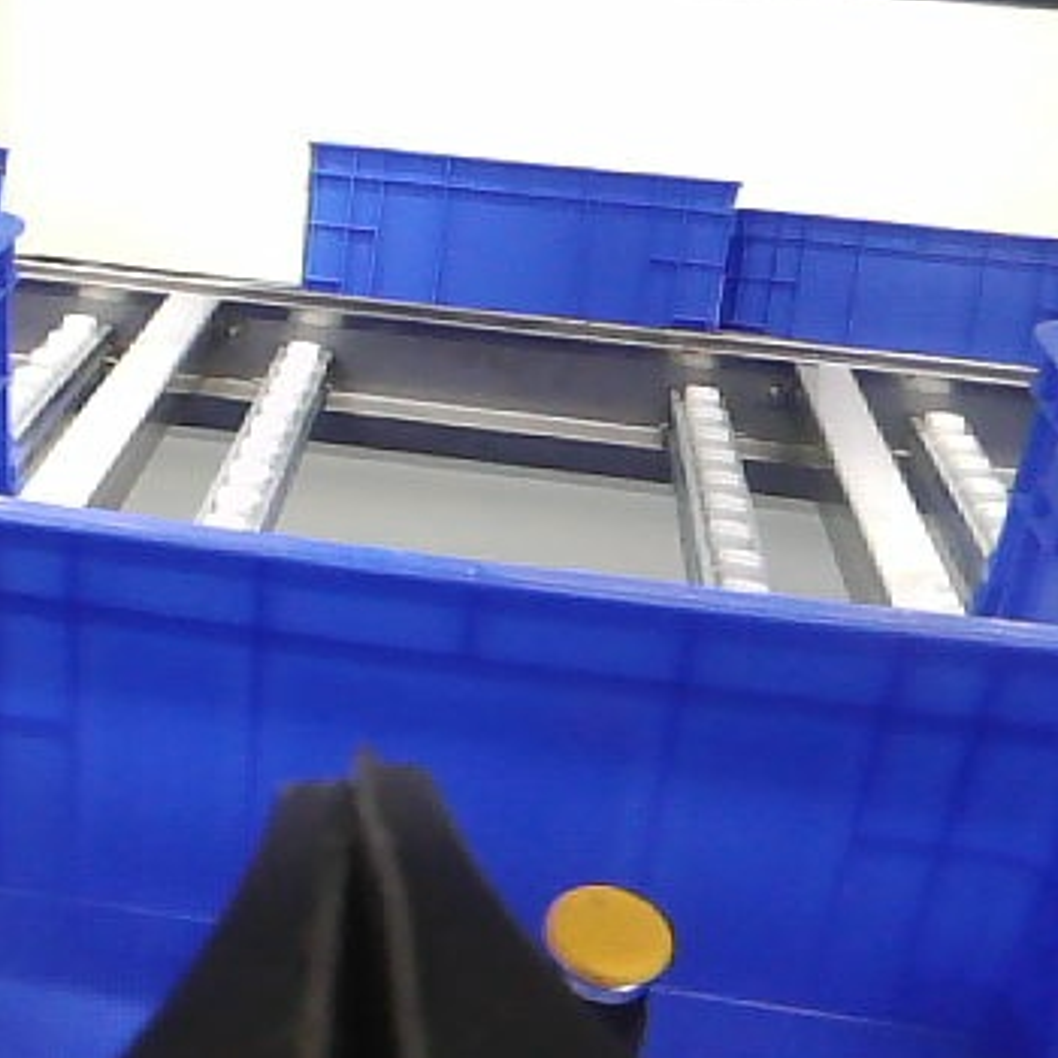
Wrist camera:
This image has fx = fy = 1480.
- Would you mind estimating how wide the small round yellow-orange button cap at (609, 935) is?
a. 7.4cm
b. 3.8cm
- b.
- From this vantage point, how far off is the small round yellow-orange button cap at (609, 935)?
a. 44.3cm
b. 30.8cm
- a.
